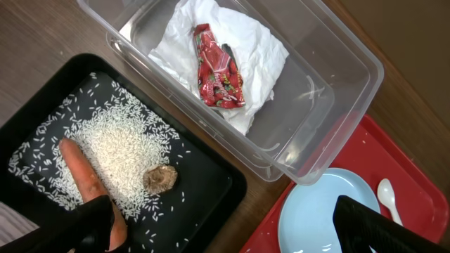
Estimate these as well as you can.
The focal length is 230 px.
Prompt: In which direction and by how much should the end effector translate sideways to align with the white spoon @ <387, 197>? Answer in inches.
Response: 11.0 in to the right

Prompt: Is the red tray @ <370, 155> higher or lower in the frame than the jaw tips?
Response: higher

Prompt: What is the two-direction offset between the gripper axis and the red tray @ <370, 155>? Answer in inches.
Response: 10.0 in to the right, then 5.8 in down

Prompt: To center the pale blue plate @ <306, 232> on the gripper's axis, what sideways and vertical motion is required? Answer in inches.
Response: 5.1 in to the right, then 9.3 in down

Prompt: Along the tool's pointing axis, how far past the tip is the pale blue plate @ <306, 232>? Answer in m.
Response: 0.179 m

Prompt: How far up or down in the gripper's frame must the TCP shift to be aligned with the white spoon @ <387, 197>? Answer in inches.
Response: 8.2 in down

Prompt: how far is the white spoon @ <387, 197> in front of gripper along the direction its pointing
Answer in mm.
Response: 226 mm

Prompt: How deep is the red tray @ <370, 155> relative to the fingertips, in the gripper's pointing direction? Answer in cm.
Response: 26.4 cm

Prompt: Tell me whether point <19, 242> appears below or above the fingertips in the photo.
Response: below

